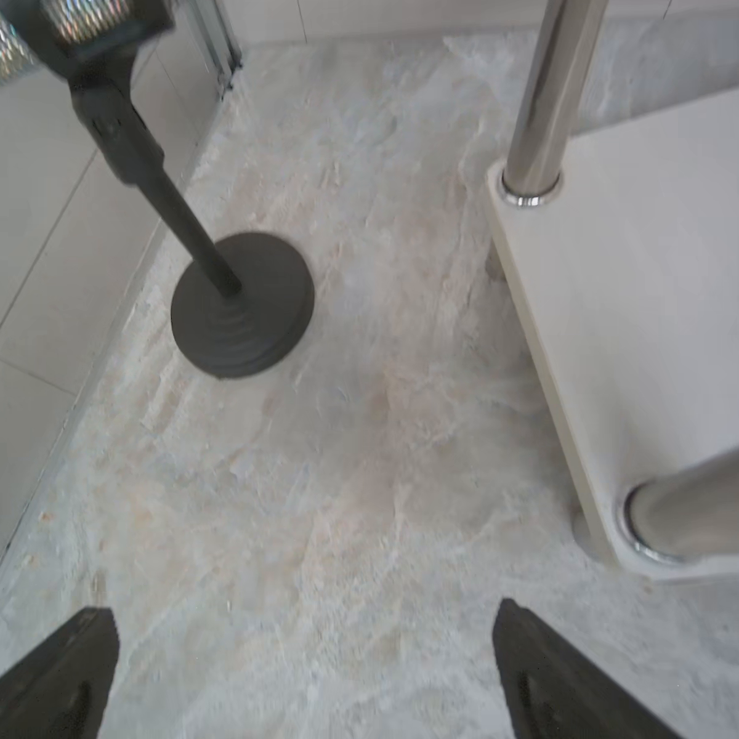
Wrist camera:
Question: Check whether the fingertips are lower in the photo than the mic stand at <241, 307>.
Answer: yes

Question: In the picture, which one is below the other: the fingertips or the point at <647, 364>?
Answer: the fingertips

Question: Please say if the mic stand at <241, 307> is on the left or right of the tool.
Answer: left

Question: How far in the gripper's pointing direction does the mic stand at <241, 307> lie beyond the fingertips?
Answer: 0.222 m

